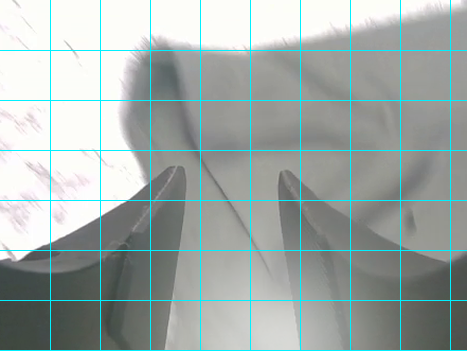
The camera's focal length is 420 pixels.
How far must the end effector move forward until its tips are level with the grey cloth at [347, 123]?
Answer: 10.8 centimetres
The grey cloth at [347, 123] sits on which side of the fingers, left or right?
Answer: right
